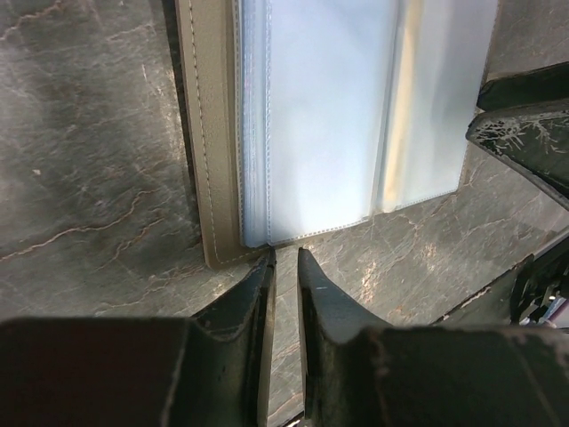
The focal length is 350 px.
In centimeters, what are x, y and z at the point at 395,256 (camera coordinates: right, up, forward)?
(6.3, -2.5, 20.7)

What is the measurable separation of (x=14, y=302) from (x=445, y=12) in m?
0.189

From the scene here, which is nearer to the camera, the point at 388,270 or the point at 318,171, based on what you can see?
the point at 318,171

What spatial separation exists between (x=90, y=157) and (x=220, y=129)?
0.039 metres

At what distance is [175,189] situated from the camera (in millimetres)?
117

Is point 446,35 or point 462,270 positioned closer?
point 446,35

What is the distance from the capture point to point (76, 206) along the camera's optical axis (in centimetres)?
10.2

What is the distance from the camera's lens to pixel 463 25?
0.153 meters

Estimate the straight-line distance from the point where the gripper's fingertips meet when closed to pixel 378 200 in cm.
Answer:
5.5

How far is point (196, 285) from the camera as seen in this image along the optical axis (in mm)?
136

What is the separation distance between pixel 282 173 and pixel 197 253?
0.143 ft

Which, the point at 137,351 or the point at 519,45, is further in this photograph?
the point at 519,45

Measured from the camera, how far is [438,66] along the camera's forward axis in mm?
154

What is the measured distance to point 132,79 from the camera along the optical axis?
0.098m

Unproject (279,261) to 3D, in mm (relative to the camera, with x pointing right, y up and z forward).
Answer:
(-5, -21, 157)

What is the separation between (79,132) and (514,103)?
0.189 m

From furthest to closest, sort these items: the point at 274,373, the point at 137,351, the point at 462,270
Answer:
the point at 462,270 → the point at 274,373 → the point at 137,351

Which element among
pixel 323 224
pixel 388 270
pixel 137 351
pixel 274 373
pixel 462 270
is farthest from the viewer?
pixel 462 270

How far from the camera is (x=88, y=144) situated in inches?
3.86

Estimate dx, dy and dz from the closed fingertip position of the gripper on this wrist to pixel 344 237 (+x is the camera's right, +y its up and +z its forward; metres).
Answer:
(0.029, 0.008, 0.026)

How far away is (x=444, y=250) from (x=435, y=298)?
4.3 centimetres

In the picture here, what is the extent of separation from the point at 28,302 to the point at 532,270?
0.401 m

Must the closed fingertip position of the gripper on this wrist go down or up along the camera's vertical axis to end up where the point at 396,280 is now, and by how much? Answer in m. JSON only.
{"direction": "down", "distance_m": 0.022}

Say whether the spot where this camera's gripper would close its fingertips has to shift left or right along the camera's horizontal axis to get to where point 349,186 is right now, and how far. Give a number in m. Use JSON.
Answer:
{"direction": "right", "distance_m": 0.028}

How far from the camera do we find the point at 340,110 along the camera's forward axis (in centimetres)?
13.0

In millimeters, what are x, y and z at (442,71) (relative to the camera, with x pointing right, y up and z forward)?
(69, 64, 156)

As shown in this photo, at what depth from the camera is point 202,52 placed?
10.2cm
